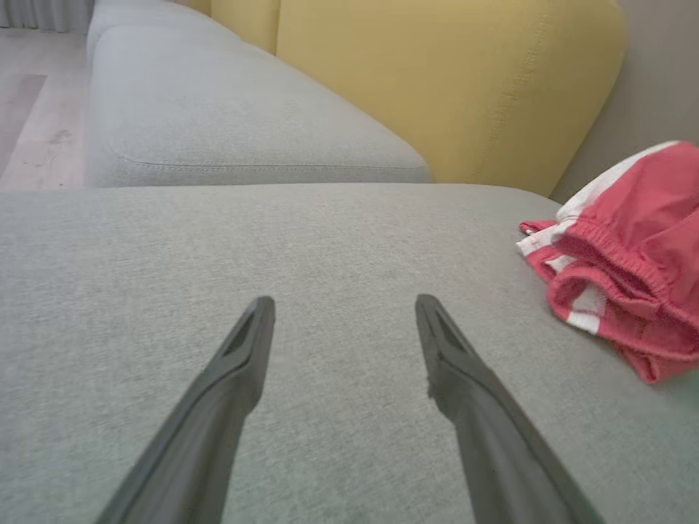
- Which sits closer to the camera, the spot at pixel (384, 380) or the spot at pixel (298, 217), in this frame?
- the spot at pixel (384, 380)
- Determine whether the spot at pixel (679, 244) is located at a distance greater than 91 mm from the camera.
- yes
- Locate the garment and estimate the distance from the camera (mm).
- (657, 255), 233 mm
